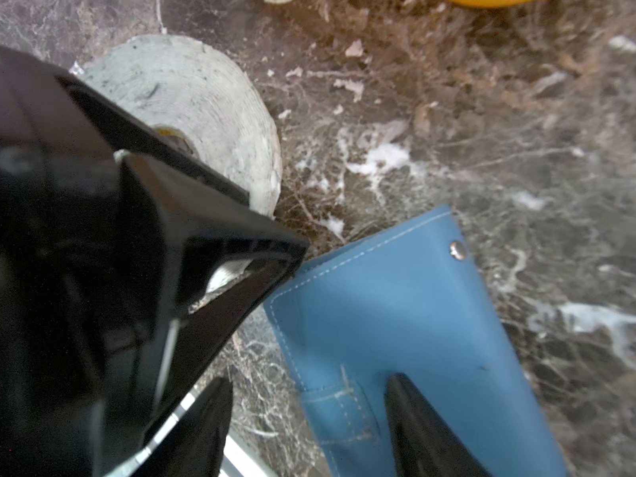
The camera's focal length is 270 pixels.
Operator: Range to the spot at pixel (384, 414)?
Robot: 9.9 cm
Operator: Estimate how far from the lens the spot at pixel (549, 271) is.
Robot: 10.0 cm
Operator: Of the spot at pixel (240, 189) and the spot at pixel (423, 439), which is a longer way from the camera?
Robot: the spot at pixel (240, 189)
Operator: How far does the spot at pixel (215, 101) lie from the point of view of this shot?
Robot: 12.5 cm
Operator: Let me know the depth of the spot at pixel (491, 197).
Robot: 10.4 cm
Operator: Give me the range from the camera to the spot at pixel (253, 140).
Robot: 12.6 cm
